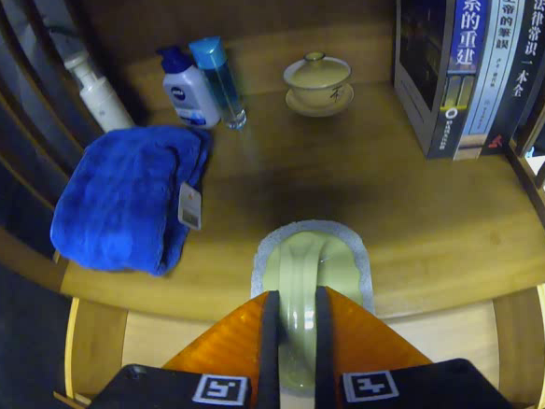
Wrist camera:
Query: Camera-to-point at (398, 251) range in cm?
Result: 25.8 centimeters
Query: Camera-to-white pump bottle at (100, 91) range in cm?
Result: 33.9 centimeters
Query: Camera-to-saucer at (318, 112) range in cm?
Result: 37.6 centimeters
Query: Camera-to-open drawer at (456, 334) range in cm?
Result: 29.6 centimeters
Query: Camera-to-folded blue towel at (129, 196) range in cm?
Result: 27.6 centimeters
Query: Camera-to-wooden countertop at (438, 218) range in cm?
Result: 26.6 centimeters
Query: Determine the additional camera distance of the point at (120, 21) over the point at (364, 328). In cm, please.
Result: 22.5 centimeters
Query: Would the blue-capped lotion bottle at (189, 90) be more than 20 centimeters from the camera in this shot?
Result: Yes
